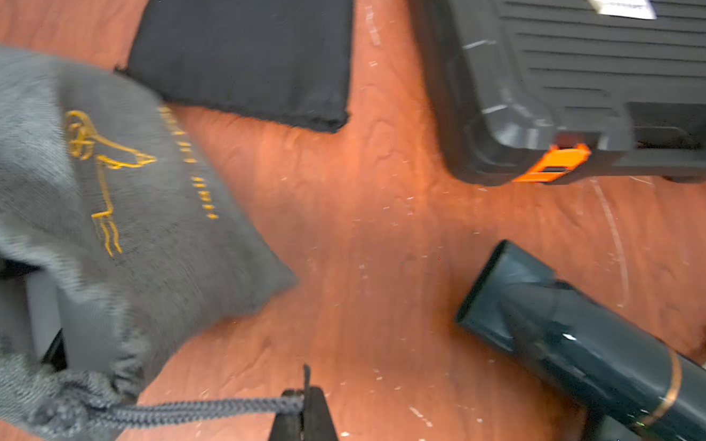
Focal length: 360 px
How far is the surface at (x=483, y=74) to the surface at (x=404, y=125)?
roughly 8.6 centimetres
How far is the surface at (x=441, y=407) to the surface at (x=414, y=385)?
roughly 2.5 centimetres
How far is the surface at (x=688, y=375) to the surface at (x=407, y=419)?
roughly 18.1 centimetres
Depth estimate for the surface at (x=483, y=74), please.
30.5 centimetres, roughly.
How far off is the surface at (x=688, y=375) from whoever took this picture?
It's roughly 26.9 centimetres from the lens.
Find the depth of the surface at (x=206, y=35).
The depth is 32.8 centimetres.
